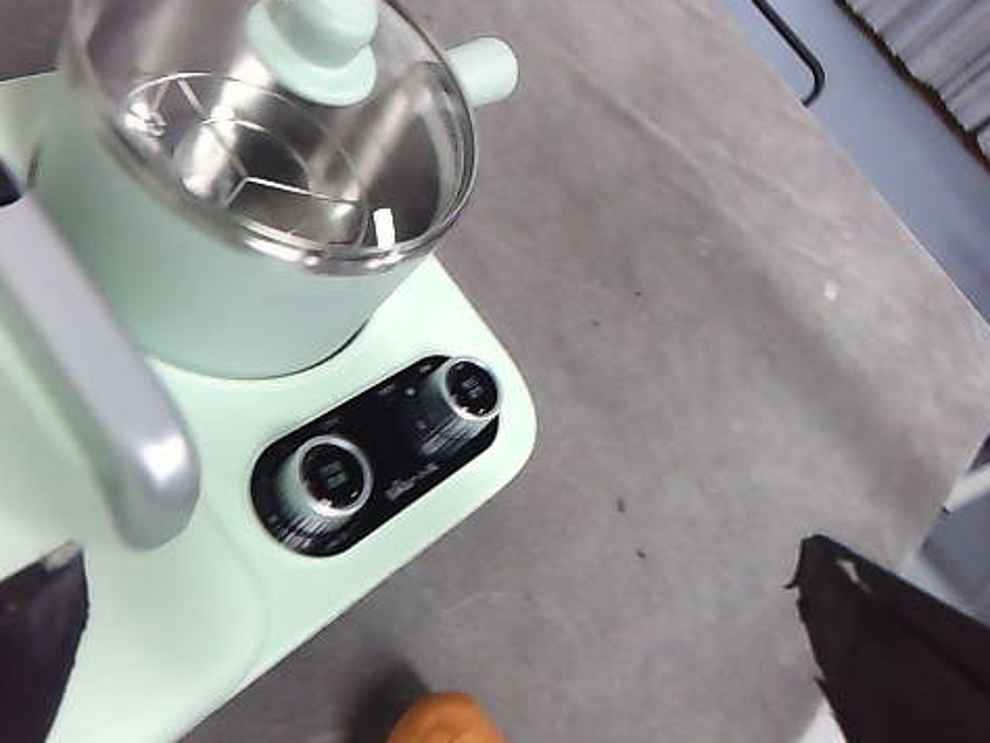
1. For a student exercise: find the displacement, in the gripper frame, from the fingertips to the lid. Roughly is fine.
Left 7 cm, up 4 cm, forward 26 cm
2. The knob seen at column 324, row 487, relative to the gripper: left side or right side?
Left
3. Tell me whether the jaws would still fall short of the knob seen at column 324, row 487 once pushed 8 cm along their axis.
Yes
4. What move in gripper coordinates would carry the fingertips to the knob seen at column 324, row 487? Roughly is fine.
Left 5 cm, down 10 cm, forward 21 cm
